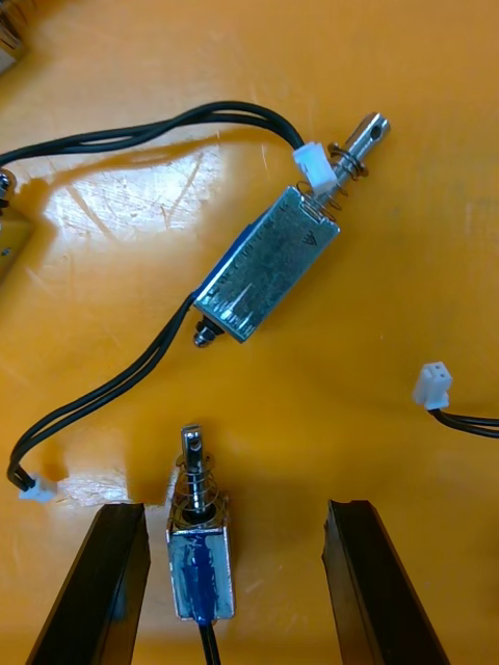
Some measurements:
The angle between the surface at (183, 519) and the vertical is 35 deg.
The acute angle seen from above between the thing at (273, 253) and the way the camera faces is 35 deg.
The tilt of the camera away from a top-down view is 16 deg.
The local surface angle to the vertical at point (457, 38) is 90 deg.
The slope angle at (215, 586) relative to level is 11 deg.
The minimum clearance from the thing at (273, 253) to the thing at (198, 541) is 2.1 centimetres.
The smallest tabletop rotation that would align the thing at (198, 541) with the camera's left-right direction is 86 deg.
